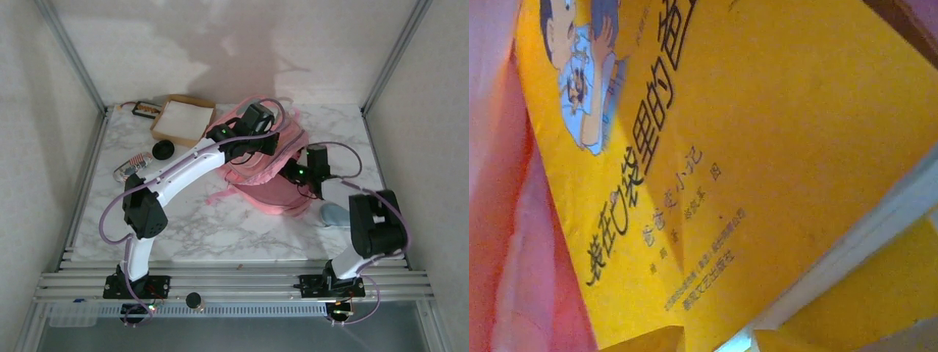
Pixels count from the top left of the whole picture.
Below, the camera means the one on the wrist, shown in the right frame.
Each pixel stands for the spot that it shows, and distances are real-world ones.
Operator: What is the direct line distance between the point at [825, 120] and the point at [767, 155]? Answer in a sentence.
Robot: The straight-line distance between the point at [825, 120] and the point at [767, 155] is 1.6 centimeters.
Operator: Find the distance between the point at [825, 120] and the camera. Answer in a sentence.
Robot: The point at [825, 120] is at a depth of 7.2 centimeters.
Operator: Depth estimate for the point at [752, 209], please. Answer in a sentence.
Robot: The camera sees the point at [752, 209] at a depth of 8.8 centimeters.
